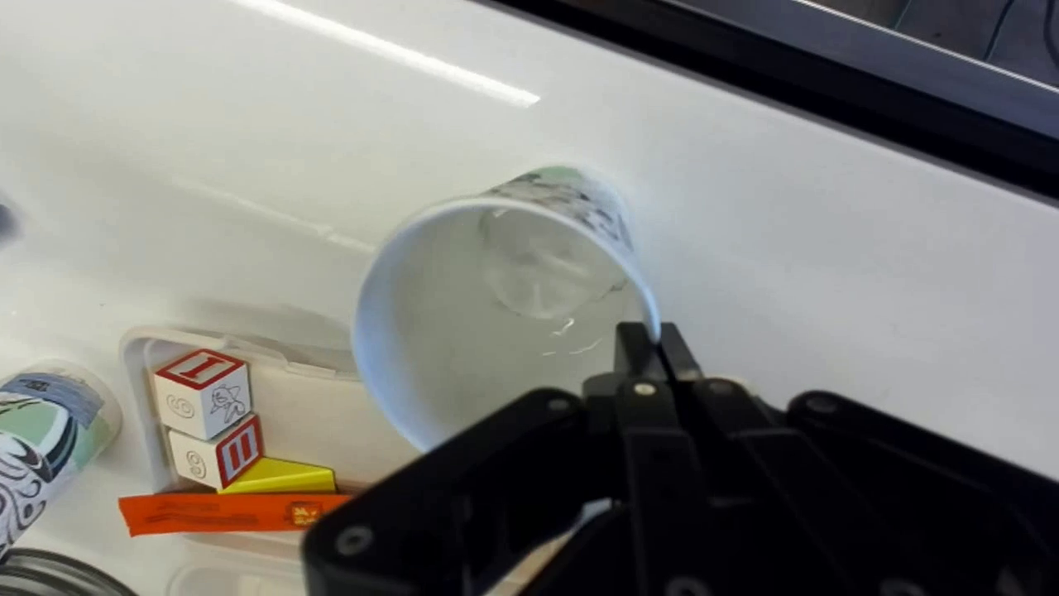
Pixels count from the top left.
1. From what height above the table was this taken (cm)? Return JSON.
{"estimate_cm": 25.3}
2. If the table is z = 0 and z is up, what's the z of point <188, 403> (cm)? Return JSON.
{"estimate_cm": 3.3}
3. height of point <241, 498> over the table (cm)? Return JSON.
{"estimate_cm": 2.6}
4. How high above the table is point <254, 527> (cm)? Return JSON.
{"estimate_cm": 2.8}
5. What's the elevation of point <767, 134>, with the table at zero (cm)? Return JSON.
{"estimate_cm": 0.0}
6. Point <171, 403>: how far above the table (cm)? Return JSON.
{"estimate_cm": 3.1}
